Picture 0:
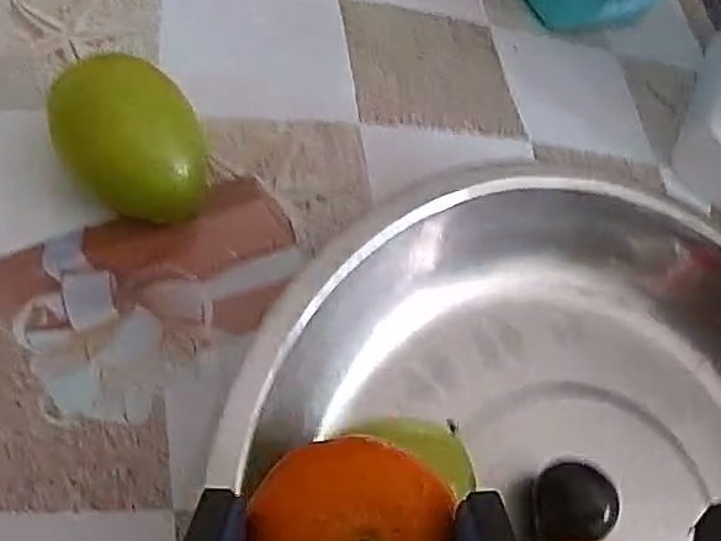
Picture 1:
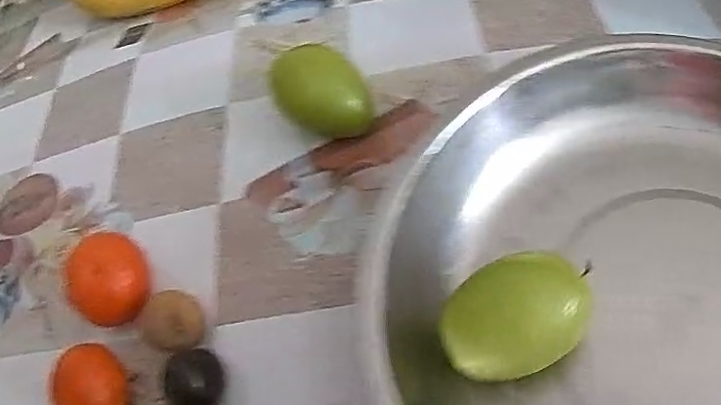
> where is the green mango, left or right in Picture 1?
right
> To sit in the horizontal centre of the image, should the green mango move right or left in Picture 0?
right
